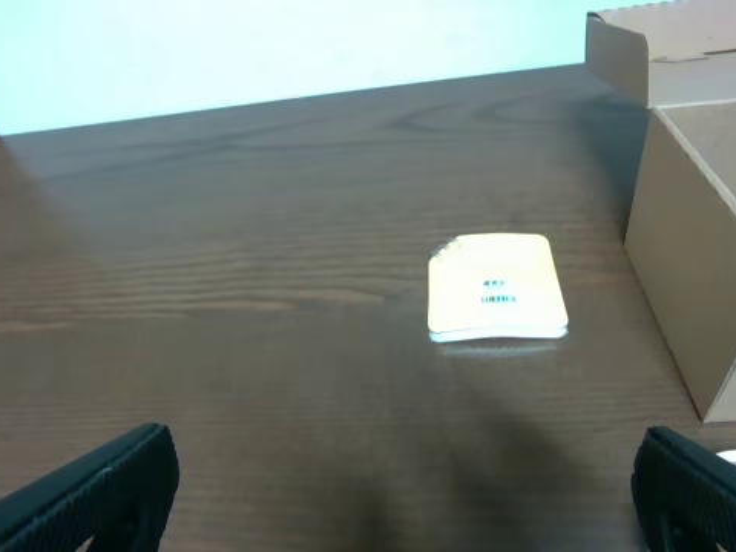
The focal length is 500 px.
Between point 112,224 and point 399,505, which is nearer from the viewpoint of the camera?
point 399,505

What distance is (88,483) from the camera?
0.073m

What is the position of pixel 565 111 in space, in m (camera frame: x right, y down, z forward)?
(0.192, -0.161, 0.472)

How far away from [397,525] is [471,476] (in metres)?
0.041

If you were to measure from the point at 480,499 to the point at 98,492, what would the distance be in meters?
0.187

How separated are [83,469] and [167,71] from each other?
0.608 metres

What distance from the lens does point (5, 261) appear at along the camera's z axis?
0.440 meters

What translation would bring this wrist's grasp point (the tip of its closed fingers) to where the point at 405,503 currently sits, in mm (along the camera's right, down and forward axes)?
(12, 71, 133)

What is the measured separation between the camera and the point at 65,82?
606 millimetres

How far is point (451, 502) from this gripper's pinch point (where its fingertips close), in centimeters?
15.0

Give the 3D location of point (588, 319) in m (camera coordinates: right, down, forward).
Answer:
(0.130, 0.026, 0.285)

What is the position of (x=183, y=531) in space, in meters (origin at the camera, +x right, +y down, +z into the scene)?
(-0.087, 0.120, 0.239)

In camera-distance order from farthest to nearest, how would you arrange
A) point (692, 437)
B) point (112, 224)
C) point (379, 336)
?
1. point (112, 224)
2. point (379, 336)
3. point (692, 437)

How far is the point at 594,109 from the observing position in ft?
1.526

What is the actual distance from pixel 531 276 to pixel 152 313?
0.258 m

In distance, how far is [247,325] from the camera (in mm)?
332

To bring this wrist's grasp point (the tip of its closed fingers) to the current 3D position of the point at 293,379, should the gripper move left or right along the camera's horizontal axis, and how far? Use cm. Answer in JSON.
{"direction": "left", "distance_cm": 4.8}

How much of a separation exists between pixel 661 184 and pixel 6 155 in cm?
69.1

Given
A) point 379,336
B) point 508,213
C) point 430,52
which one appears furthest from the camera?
point 430,52

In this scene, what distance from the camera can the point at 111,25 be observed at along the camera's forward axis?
56.0cm

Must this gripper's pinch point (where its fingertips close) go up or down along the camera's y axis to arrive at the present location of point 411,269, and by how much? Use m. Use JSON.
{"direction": "up", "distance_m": 0.039}

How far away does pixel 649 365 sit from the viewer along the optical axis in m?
0.255

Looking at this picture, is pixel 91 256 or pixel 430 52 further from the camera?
pixel 430 52

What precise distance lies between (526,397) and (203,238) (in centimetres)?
28.5

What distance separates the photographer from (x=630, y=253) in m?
0.310

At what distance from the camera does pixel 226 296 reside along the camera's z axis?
356 millimetres

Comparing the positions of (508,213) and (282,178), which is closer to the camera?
(508,213)
